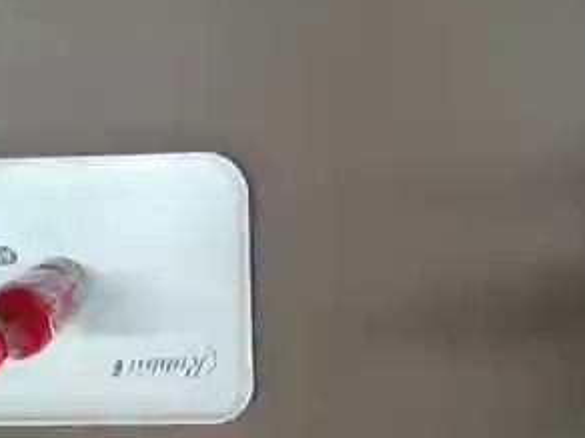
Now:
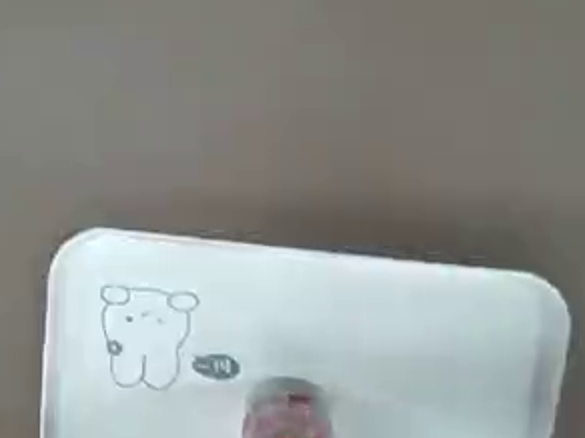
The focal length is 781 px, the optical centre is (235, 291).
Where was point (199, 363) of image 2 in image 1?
out of view
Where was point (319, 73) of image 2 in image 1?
[34, 23]
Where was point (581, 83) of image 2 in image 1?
[229, 3]
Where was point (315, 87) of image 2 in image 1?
[33, 34]
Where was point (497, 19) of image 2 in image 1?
out of view
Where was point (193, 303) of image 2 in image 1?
out of view
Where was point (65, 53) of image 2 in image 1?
out of view
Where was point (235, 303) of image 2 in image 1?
[5, 206]
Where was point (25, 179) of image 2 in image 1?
out of view
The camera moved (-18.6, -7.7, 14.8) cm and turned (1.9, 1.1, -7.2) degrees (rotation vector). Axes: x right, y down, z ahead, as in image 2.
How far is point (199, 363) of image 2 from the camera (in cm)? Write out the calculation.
In image 1: out of view, so can't triangulate
Depth by eye ≈ 47.5 cm
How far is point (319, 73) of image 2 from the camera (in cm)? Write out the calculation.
In image 1: (34, 23)
Lens distortion: small
With the camera's turn undone = (34, 23) rotated by (-1.9, -1.1, 7.2) degrees = (54, 27)
Parallax in x = 54 − 319 = -265 px
Pixels from centre = 54 − 235 = -181 px
Depth = (focal length × move right − pixels from centre × move ahead) / parallax = (781 × (-18.6) − (-181) × 14.8) / (-265) = (-14526.6 − (-2678.8)) / (-265) = -11847.8 / (-265) = 44.7 cm
